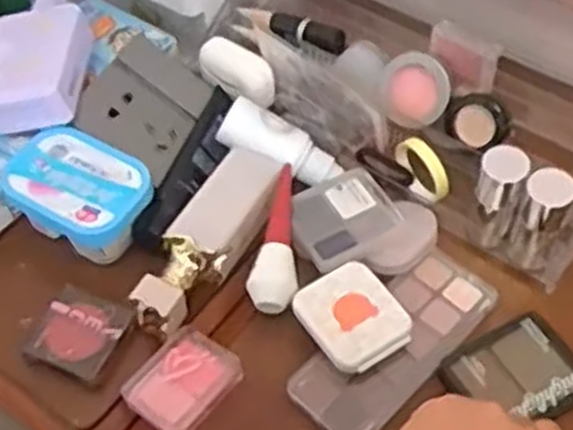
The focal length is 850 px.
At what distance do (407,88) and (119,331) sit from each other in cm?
23.4

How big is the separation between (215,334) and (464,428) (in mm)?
174

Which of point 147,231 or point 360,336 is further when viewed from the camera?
point 147,231

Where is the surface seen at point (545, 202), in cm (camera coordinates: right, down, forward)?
(14.1, -0.7, 47.1)

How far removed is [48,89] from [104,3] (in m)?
0.142

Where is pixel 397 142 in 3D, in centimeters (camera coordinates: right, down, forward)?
(7.1, -4.7, 54.8)

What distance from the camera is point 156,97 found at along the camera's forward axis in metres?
0.576

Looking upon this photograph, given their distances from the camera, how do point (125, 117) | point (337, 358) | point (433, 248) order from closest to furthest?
point (337, 358), point (433, 248), point (125, 117)

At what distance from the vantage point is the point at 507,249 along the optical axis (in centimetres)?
52.4

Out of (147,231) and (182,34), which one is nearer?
(147,231)

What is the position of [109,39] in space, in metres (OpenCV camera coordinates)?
(-0.128, -0.128, 0.612)

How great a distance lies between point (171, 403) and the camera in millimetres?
458

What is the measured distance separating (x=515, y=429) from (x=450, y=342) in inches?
4.20

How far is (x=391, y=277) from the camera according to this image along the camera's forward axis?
510mm

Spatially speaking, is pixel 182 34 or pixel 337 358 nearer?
pixel 337 358

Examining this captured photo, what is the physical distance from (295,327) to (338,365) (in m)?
0.045

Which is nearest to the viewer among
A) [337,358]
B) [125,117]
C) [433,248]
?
[337,358]

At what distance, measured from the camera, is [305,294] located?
0.488 meters

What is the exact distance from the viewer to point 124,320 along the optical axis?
0.491 meters

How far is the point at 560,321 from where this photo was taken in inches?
22.17

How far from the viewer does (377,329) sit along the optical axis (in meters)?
0.471

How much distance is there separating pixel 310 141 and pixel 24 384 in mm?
230

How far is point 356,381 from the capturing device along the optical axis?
18.81 inches
